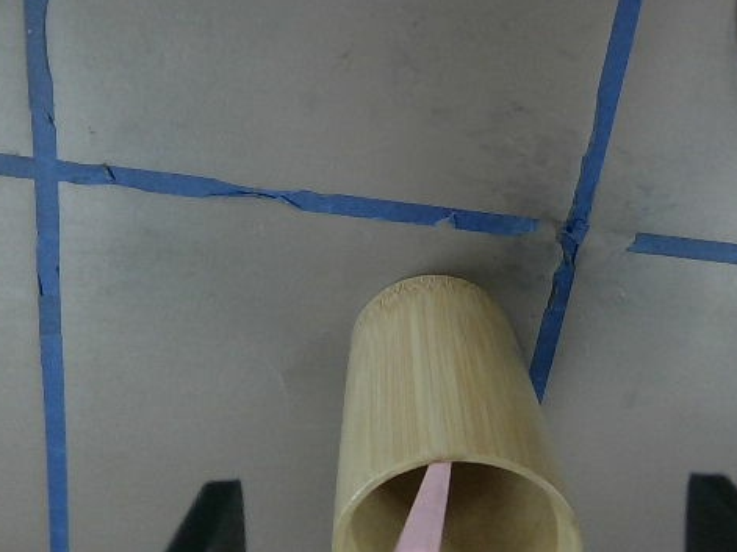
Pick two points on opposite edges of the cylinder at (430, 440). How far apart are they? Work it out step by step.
Actual span ≈ 7.2 cm
Edge pixels: (341, 440), (546, 440)
Apparent span = 546 - 341 = 205 px
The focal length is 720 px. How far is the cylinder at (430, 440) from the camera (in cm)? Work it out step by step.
Depth = focal length × actual span / apparent span = 720 × 7.2 / 205 = 25.3 cm
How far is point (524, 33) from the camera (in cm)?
29.8
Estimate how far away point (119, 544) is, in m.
0.392
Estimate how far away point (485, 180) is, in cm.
32.1
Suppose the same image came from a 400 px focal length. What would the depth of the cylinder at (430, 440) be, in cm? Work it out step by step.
Depth = focal length × actual span / apparent span = 400 × 7.2 / 205 = 14.0 cm
